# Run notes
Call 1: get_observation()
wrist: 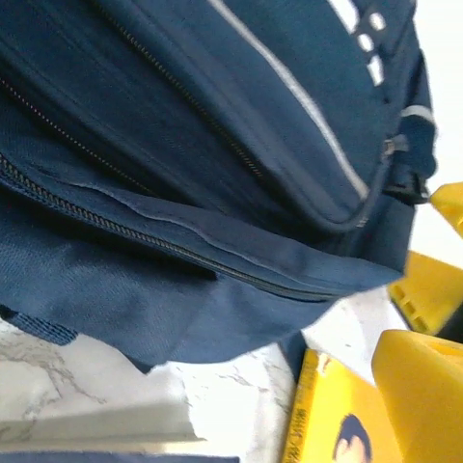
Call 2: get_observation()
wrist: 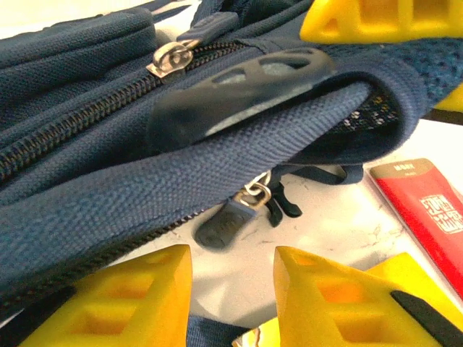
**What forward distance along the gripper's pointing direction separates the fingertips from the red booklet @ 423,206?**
I'd say 0.138 meters.

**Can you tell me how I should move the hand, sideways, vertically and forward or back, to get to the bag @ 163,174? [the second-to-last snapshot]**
Head 0.008 meters left, 0.025 meters up and 0.056 meters forward.

